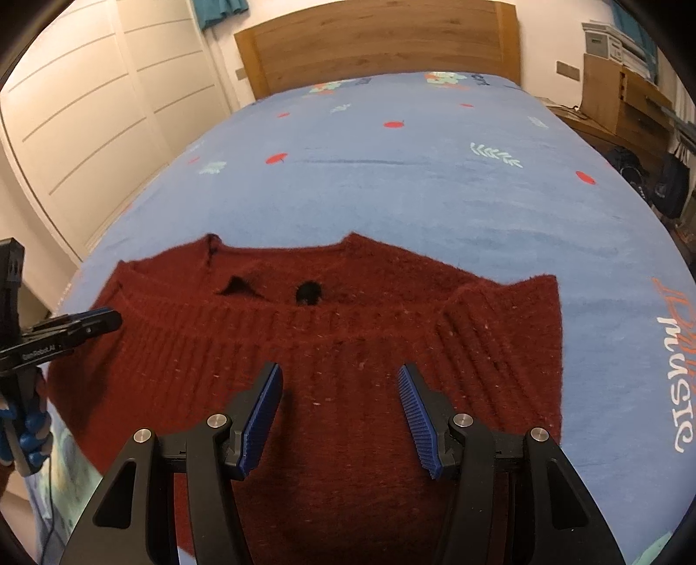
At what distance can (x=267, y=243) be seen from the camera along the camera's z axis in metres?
0.274

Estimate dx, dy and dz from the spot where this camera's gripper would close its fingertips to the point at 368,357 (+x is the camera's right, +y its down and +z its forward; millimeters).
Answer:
(12, -6, 7)

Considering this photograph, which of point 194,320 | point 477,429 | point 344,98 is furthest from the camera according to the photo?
point 344,98

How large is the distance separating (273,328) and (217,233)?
21.7 cm

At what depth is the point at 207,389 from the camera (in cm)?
13.7

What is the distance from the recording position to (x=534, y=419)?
3.76 inches

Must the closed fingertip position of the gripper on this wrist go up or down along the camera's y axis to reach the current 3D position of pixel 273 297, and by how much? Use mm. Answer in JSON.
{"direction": "up", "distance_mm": 37}

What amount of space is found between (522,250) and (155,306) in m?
0.344

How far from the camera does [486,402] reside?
0.108 meters

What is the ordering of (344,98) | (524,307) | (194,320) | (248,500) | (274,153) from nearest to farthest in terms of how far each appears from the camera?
(248,500) → (524,307) → (194,320) → (274,153) → (344,98)

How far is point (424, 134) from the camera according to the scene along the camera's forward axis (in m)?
0.403

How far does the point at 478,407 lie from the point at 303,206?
27.7 cm

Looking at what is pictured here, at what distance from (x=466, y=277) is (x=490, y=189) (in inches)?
6.86

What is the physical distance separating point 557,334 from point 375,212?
21.0cm

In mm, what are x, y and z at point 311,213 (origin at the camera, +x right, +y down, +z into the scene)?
(-36, -96, 293)

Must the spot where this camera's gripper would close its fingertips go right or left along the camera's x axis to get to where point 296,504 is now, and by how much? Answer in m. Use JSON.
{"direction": "left", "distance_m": 0.021}

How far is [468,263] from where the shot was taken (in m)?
0.211

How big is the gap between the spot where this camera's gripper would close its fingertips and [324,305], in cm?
5.4

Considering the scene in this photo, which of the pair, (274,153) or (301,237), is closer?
(301,237)

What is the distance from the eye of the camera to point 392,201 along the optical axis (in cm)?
28.2

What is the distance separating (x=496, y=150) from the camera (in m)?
0.339

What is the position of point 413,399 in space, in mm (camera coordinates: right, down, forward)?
(26, 37, 91)

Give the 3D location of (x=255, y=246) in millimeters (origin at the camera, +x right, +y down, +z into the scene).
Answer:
(-95, -55, 276)

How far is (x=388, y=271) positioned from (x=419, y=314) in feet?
0.167

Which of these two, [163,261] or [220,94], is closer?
[163,261]

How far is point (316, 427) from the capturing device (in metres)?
0.115

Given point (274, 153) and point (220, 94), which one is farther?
point (220, 94)
